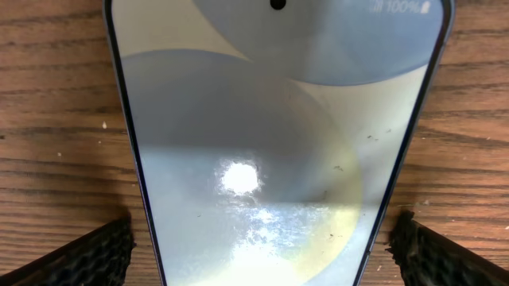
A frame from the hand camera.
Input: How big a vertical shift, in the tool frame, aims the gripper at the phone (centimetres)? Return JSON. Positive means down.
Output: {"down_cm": -5.6}
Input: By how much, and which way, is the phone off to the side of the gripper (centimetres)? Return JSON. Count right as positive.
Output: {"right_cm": 0.6}
